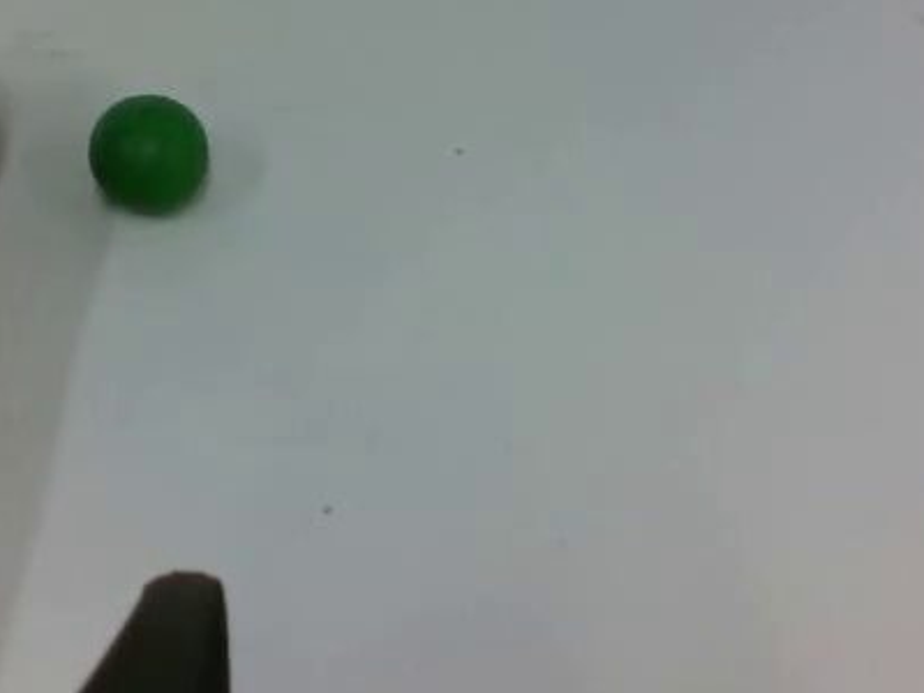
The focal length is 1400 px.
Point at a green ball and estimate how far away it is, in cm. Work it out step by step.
Position in the image: (148, 142)
Opposite edges: (88, 154), (209, 154)
Apparent size = 209 - 88 = 121 px
Physical size ≈ 4.3 cm
Depth = focal length · physical size / apparent size = 1400 · 4.3 / 121 = 49.8 cm
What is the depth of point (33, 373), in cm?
46.9
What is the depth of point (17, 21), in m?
0.596
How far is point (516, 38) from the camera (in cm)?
57.7
